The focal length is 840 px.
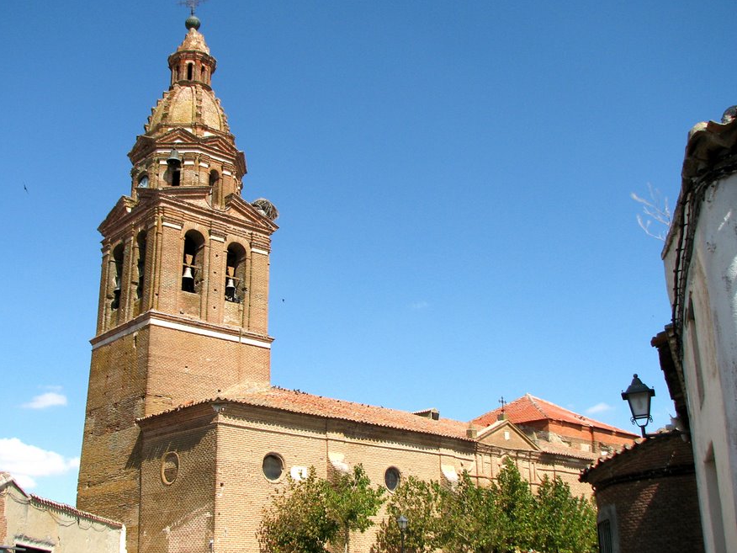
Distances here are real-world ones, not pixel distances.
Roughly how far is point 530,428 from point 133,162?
1031 inches

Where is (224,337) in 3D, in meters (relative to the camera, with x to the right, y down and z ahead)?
(-5.69, 2.39, 32.85)

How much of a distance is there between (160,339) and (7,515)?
15813 mm

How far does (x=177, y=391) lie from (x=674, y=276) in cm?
2341

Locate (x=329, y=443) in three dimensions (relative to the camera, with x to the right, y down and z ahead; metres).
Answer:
(-1.40, 5.98, 29.75)

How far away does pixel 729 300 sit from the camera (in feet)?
24.2

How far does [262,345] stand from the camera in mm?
34003

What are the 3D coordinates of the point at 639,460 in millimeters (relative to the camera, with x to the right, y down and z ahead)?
(4587, 3119, 14236)

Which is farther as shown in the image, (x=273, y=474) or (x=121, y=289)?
(x=121, y=289)

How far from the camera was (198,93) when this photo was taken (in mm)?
37834

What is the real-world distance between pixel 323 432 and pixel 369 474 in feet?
8.43

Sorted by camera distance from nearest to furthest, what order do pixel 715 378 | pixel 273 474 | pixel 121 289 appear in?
pixel 715 378 < pixel 273 474 < pixel 121 289

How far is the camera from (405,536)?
29424mm

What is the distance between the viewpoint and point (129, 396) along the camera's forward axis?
31.0 meters

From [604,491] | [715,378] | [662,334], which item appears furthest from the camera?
[604,491]

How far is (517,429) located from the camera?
37524 mm

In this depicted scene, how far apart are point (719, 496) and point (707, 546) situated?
178 cm

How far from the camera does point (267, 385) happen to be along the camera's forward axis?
110 ft

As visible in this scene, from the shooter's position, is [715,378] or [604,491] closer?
[715,378]

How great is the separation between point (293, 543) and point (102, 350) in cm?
1225

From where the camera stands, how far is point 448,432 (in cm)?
3444

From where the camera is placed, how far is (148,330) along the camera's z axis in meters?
31.2

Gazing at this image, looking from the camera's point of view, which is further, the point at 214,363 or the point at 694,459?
the point at 214,363
